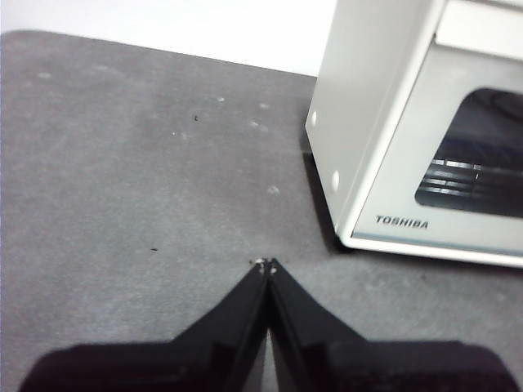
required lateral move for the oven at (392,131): right
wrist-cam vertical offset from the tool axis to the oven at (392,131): 2.9 cm up
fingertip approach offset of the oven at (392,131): 12.0 cm
